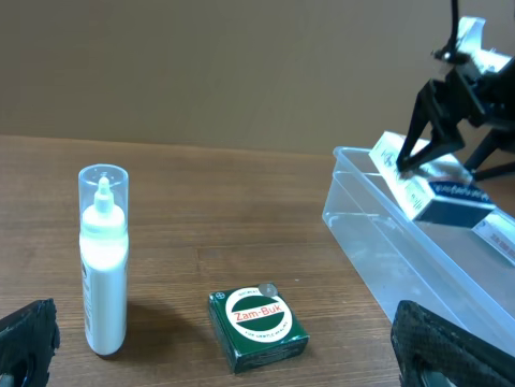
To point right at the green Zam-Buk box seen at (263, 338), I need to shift 3 centimetres to the right and 14 centimetres down.
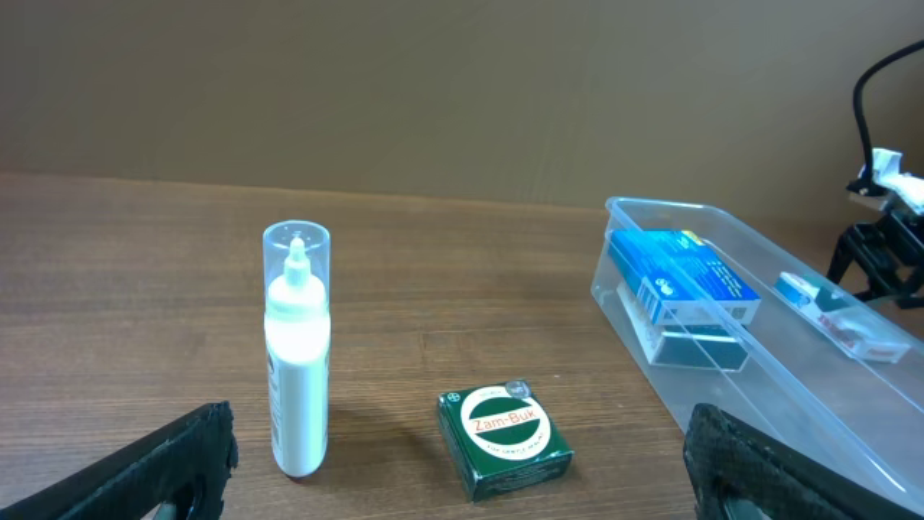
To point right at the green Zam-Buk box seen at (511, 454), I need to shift 3 centimetres to the right and 14 centimetres down.
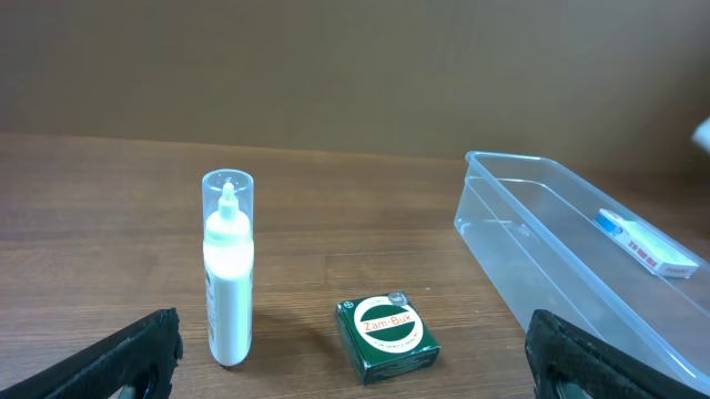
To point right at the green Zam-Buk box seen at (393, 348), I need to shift 3 centimetres to the right and 14 centimetres down.
